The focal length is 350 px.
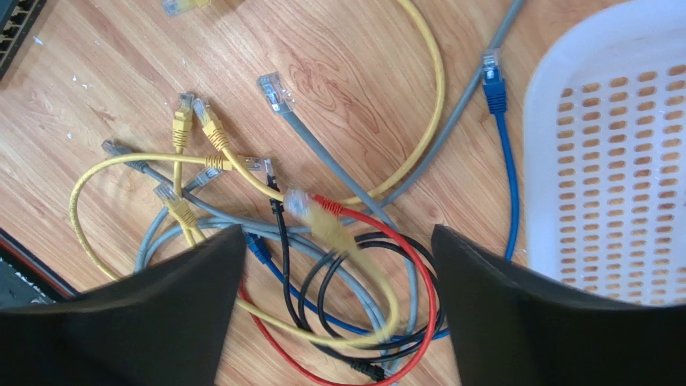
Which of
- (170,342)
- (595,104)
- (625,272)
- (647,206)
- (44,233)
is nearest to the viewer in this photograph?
(170,342)

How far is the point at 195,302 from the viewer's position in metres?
0.099

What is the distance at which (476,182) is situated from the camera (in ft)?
0.890

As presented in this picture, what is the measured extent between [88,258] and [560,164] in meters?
0.459

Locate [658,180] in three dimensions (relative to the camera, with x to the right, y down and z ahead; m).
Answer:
(0.232, -0.008, 0.248)

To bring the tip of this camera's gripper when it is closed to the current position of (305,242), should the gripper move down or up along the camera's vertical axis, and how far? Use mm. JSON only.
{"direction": "down", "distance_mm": 28}

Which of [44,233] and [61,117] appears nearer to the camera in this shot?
[61,117]

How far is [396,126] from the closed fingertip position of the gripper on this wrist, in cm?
14.1

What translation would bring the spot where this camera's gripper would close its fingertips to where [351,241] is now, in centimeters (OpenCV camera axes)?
(1.2, 2.6, 14.9)

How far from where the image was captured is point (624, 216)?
262 millimetres

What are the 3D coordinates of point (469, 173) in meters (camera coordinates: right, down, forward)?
(0.102, -0.015, 0.269)

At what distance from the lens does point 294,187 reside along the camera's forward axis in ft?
0.978

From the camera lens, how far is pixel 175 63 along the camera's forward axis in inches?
10.77

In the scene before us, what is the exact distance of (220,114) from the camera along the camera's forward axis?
0.285 meters

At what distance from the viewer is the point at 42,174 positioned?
1.105ft

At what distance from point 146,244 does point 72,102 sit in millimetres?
143

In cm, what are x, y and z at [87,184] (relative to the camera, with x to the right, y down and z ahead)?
(-24.4, -0.8, 33.2)

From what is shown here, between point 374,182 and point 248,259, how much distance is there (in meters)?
0.147

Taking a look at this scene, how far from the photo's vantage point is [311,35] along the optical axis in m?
0.250

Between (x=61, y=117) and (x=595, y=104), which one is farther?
(x=61, y=117)

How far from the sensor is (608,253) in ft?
0.903

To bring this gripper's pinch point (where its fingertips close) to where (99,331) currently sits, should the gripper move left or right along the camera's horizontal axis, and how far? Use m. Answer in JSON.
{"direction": "left", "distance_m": 0.042}

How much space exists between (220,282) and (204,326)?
17 millimetres

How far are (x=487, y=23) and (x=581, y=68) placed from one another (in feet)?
0.229

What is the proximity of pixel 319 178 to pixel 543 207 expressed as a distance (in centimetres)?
18.0

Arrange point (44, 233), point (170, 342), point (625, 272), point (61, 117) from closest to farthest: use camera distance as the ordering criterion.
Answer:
point (170, 342)
point (625, 272)
point (61, 117)
point (44, 233)

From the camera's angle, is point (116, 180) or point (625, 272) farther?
point (116, 180)
